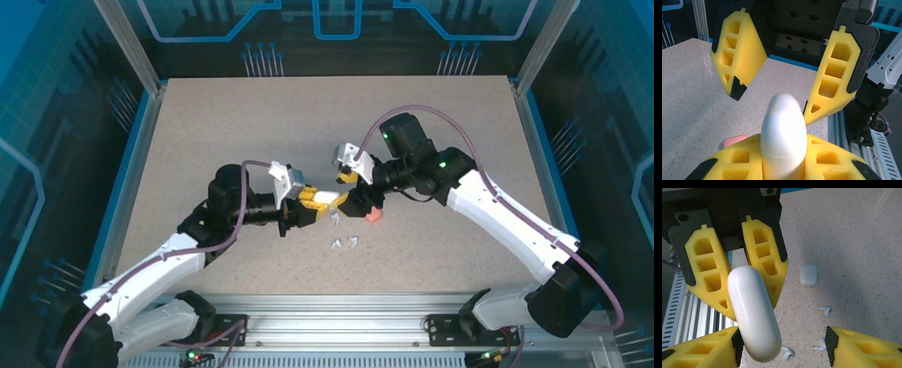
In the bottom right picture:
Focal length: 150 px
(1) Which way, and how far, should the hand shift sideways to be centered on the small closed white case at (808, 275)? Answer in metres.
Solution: Right by 0.062 m.
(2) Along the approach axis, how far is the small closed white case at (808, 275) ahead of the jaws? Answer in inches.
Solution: 10.3 in.
